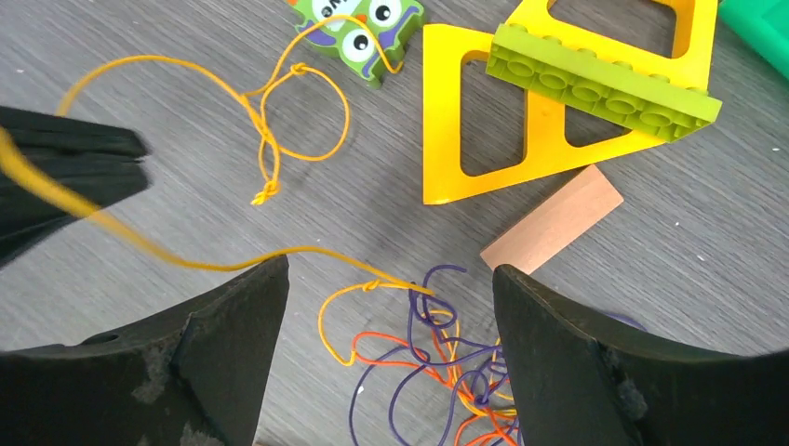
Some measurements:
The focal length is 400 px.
If this photo were flipped top to bottom, which half would the green brick at <661, 109> appear in, right or left?
(A) right
(B) left
-> A
If the owl block at <395, 32> were stacked directly on top of the green brick at <661, 109>, which way would the owl block at <395, 32> have to shift sideways in the image: left or right?
(A) left
(B) right
-> B
